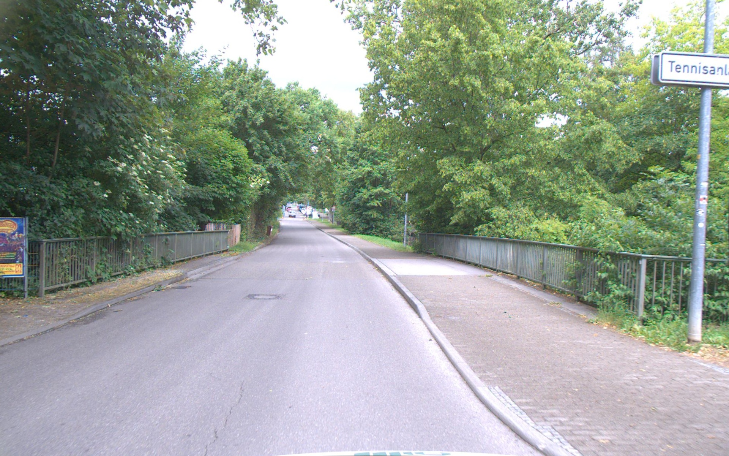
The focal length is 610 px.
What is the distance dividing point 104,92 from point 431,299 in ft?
22.4

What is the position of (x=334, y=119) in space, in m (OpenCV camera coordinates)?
(-4.46, -12.43, 75.95)

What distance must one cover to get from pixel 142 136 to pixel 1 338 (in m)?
6.10

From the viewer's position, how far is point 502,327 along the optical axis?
29.1 feet

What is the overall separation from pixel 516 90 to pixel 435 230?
7793mm

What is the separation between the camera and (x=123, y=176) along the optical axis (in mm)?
12581

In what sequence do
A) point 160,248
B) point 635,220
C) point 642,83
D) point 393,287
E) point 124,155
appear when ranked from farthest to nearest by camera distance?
point 642,83
point 160,248
point 393,287
point 124,155
point 635,220

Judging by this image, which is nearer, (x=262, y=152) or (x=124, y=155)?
(x=124, y=155)

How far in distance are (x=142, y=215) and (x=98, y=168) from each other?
279 centimetres

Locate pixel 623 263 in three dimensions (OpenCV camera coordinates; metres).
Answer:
(4.06, 0.60, 9.83)

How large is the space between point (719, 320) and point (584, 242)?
2.43m

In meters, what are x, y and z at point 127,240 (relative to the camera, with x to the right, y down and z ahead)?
(-5.85, 0.37, 14.78)

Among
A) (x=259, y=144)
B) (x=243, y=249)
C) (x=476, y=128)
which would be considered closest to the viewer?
(x=476, y=128)

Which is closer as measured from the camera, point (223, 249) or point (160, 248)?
point (160, 248)

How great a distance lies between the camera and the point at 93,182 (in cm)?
1229

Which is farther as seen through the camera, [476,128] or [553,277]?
[476,128]

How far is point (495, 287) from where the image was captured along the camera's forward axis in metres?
13.6

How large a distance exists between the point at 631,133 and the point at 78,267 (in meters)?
26.3

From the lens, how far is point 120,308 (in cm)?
1096

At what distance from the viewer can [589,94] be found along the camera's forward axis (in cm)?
2389

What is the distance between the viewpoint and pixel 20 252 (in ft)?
35.6

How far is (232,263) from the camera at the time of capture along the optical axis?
22.6 metres

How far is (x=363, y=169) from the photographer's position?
5980cm
